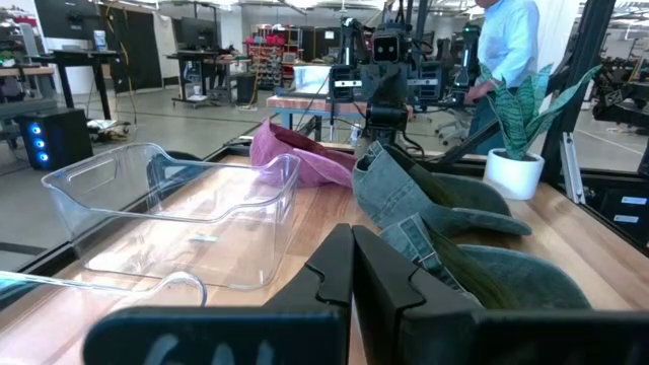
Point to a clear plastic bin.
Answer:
(183, 207)

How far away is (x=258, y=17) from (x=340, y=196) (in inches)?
169.50

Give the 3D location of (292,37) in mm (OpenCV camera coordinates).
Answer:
(-433, -1855, 4097)

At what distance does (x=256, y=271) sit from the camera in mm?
367

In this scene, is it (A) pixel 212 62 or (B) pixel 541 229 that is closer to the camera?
(B) pixel 541 229

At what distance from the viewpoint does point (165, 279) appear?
331mm

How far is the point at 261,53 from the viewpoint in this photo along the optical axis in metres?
4.20

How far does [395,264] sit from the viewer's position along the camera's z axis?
0.08 metres

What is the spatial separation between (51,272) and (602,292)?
606 mm

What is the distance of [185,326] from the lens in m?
0.03

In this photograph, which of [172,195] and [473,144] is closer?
[172,195]

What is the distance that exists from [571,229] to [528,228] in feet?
0.29

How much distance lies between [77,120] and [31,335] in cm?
356.5

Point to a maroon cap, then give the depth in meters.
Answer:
(309, 172), 0.598 meters

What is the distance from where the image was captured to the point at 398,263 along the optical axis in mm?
77

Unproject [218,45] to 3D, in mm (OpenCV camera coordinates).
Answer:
(-1442, -1860, 4338)

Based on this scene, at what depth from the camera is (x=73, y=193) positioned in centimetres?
35.9

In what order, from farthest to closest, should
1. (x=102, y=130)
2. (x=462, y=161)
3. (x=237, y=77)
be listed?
(x=237, y=77) > (x=102, y=130) > (x=462, y=161)

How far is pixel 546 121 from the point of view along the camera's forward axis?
0.56 meters
